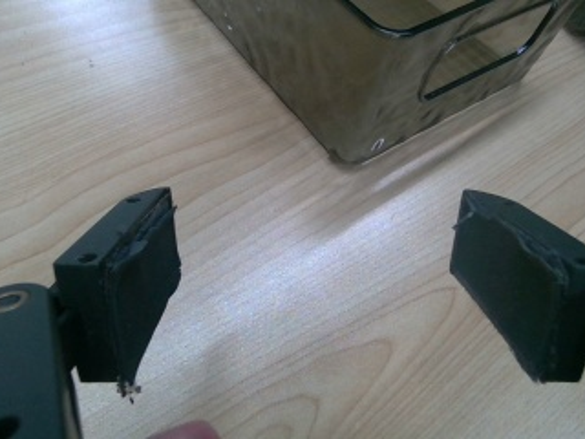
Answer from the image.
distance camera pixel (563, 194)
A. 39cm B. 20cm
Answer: B. 20cm
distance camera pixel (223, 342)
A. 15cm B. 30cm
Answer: A. 15cm
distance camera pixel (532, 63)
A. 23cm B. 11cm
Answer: A. 23cm
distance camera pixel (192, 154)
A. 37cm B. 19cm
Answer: B. 19cm
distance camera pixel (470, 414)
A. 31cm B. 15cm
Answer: B. 15cm
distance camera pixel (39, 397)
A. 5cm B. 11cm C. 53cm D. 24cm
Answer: A. 5cm
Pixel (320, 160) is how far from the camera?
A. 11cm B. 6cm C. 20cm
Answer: C. 20cm
